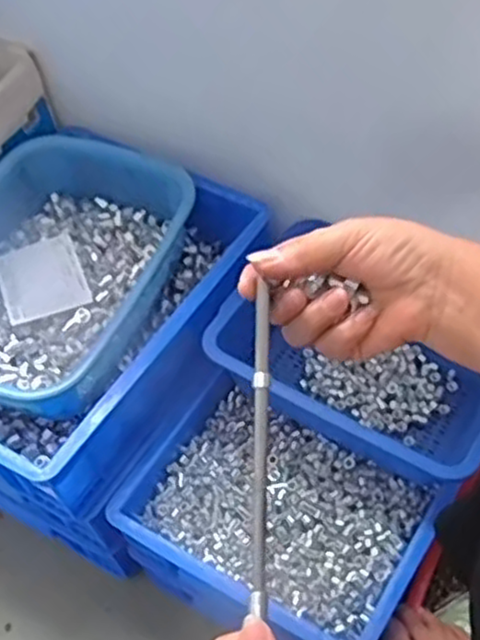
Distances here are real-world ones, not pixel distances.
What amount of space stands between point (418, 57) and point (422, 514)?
440 mm

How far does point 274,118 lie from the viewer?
84.1 centimetres

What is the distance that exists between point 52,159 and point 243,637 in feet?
2.246

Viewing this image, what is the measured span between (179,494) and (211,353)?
0.160 meters

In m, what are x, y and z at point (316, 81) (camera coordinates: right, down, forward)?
(0.078, -0.235, 0.787)

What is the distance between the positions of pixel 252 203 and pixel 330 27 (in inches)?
7.79

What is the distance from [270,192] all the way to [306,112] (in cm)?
11.6

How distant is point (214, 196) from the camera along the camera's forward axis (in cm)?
87.5

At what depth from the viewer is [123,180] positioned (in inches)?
35.84

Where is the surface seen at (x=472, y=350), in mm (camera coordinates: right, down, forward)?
(135, 18, 421)

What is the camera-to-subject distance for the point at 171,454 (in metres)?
0.809

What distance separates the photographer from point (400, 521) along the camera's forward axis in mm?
733

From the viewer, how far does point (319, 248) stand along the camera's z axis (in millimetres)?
424

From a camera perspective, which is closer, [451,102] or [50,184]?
[451,102]

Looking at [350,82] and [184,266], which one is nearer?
[350,82]

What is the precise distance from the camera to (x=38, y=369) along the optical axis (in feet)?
2.547

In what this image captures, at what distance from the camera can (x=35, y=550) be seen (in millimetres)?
947

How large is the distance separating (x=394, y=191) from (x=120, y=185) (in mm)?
327

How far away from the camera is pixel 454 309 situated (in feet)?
1.379

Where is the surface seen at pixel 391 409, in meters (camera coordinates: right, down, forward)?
(0.170, 0.101, 0.809)
